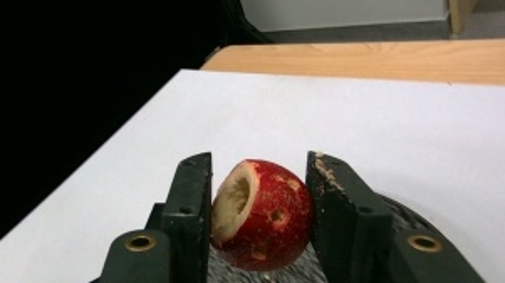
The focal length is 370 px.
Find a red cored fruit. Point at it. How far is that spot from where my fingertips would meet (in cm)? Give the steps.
Where the fingertips would meet: at (256, 170), depth: about 11.2 cm
Red cored fruit: at (262, 215), depth: about 8.5 cm
Ahead = object depth - fingertip depth = 8.5 - 11.2 = -2.7 cm
Right of the fingertips: about -0.1 cm
Down from the fingertips: about 0.9 cm
Straight-line distance = sqrt(ahead^2 + right^2 + down^2) = sqrt((-2.7)^2 + (-0.1)^2 + 0.9^2) = 2.8 cm
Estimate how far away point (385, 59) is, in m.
0.393
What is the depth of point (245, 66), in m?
0.523
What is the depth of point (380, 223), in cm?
7.0
